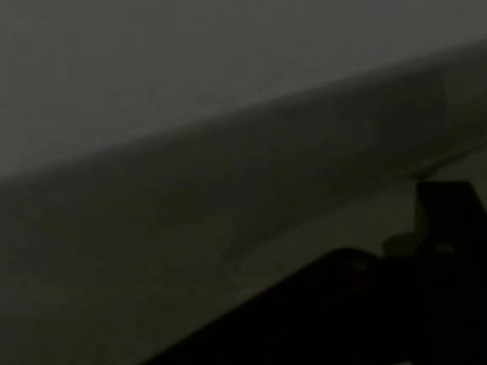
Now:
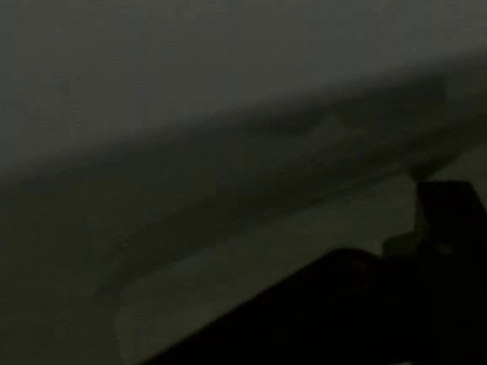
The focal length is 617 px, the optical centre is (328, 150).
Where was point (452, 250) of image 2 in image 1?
on the gripper
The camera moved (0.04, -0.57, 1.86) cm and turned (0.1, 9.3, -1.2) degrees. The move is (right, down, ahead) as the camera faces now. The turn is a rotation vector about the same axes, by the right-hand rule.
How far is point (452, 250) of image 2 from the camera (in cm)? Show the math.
Match in image 1: it moves with the camera, so can't triangulate
Depth ≈ 12.7 cm
